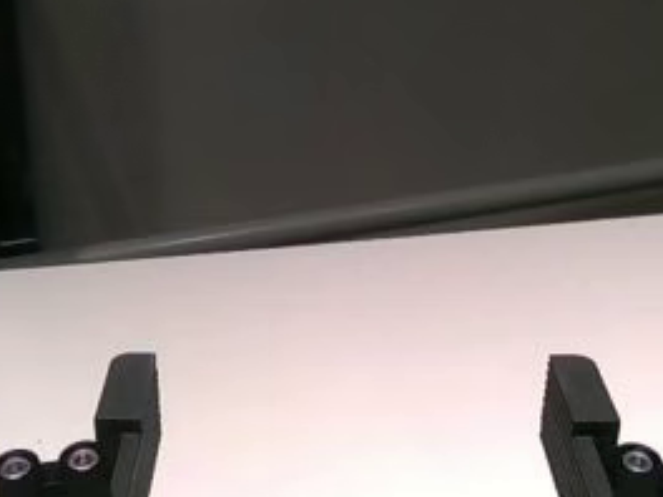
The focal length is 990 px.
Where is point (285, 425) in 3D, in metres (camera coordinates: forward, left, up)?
(0.350, 0.016, -0.060)

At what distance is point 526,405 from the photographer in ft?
1.17

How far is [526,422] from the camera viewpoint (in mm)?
349

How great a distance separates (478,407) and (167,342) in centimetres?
12.3

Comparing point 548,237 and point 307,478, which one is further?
point 548,237

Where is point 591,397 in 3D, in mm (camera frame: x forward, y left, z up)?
(170, -43, -24)

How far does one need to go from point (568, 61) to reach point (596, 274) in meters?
0.58

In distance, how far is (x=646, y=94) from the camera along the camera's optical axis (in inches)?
40.20

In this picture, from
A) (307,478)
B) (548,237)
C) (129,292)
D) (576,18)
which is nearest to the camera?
(307,478)

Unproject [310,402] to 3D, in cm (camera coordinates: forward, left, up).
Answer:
(36.0, 0.8, -5.4)

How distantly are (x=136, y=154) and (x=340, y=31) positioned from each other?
0.22 m

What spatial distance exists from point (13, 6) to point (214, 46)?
0.577 feet

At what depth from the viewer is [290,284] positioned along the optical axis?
0.43m

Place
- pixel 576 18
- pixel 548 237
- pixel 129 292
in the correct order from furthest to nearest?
1. pixel 576 18
2. pixel 548 237
3. pixel 129 292

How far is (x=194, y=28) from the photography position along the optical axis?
2.767ft

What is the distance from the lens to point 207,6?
0.84 m

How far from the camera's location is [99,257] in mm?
704

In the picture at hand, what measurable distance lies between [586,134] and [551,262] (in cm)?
60.7

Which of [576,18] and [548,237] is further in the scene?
[576,18]

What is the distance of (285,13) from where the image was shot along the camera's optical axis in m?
0.86

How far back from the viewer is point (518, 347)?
0.39 m

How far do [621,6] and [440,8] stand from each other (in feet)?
0.64

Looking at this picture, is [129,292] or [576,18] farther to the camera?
[576,18]
